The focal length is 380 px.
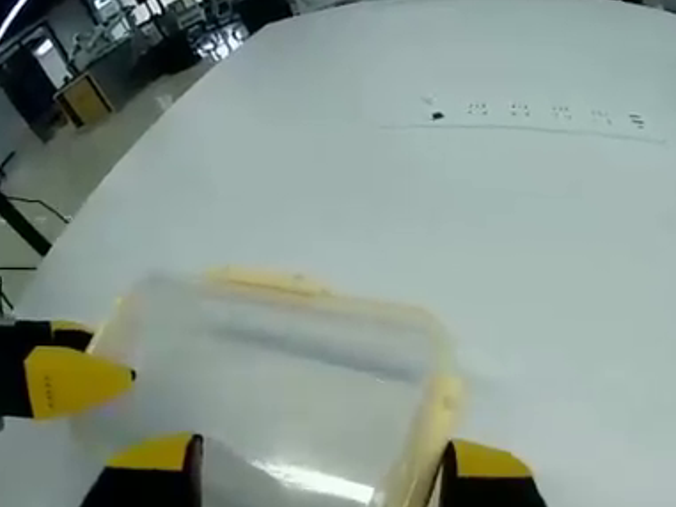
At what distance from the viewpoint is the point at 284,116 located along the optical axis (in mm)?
433

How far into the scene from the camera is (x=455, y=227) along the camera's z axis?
0.810 ft

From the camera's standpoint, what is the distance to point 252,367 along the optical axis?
0.597 ft

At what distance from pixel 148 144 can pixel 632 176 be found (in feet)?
2.118

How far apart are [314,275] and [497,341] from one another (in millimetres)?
128

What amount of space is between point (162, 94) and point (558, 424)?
3.957m

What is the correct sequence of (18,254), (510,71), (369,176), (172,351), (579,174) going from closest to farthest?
(172,351), (579,174), (369,176), (510,71), (18,254)

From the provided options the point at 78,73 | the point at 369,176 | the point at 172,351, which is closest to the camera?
the point at 172,351

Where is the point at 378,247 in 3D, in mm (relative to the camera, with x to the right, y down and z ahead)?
(28, -4, 255)

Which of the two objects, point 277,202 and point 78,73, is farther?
point 78,73

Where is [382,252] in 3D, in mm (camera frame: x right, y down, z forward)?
(30, -1, 252)

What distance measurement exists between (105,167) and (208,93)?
242.3 centimetres

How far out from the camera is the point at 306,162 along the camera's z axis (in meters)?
0.349

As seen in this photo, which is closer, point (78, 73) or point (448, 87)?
point (448, 87)

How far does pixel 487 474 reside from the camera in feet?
0.268

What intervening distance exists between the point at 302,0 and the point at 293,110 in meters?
1.684

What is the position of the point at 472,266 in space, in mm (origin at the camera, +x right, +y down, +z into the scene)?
(84, 8, 223)

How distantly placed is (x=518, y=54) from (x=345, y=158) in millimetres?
291

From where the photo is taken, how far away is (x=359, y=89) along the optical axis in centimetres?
42.4

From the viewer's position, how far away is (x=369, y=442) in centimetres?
14.8

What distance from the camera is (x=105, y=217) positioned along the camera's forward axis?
427mm

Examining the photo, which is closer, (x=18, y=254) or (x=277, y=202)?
(x=277, y=202)

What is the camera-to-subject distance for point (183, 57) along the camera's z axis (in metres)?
3.637
